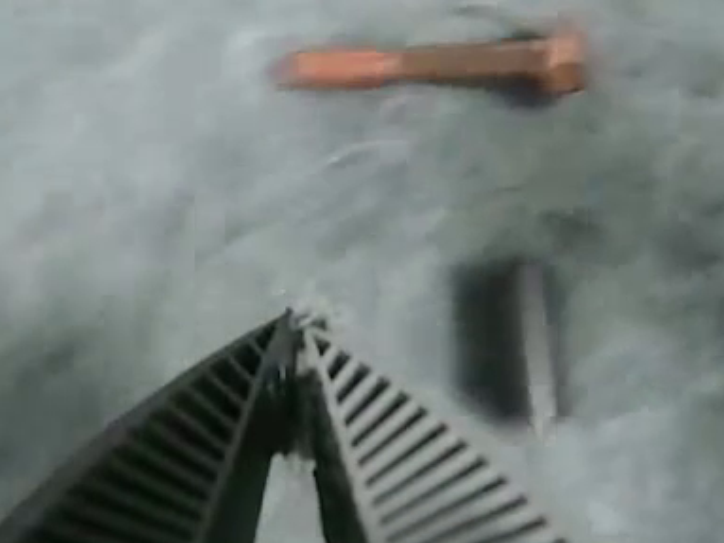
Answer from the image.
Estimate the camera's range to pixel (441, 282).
8.1 in.
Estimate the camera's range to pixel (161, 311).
8.6 in.
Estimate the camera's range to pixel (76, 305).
8.7 in.
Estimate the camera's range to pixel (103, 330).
8.7 in.
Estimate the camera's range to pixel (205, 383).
4.3 in.
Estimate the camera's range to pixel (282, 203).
8.4 in.
